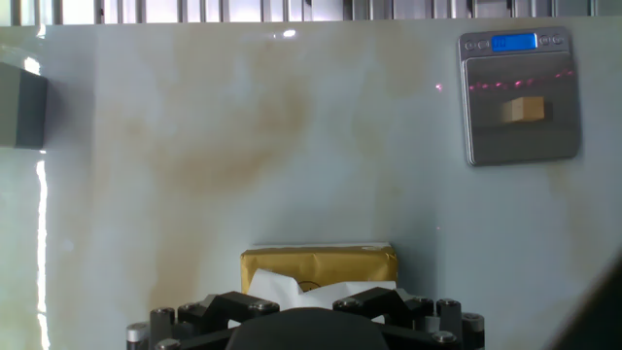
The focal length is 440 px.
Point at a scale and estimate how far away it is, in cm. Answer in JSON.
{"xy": [517, 62], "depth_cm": 40.8}
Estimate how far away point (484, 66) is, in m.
0.41
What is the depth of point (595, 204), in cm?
42.0
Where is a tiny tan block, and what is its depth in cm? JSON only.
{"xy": [523, 110], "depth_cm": 38.5}
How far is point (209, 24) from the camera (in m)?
0.42
